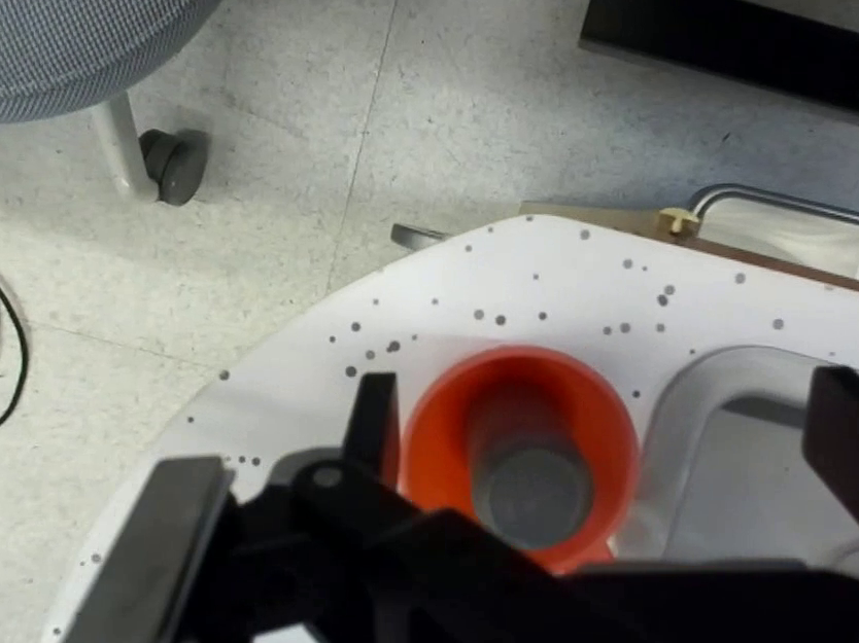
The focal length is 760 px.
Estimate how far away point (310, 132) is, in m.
0.75
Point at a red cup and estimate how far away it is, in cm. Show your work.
Location: (521, 415)
Edge pixels: (423, 396), (630, 498)
Size in the image = √((630 - 423)² + (498 - 396)²) = 231 px
Physical size ≈ 5.4 cm
Distance from the camera = focal length · physical size / size in the image = 760 · 5.4 / 231 = 17.8 cm
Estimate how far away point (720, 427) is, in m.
0.28
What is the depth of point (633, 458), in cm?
17.6
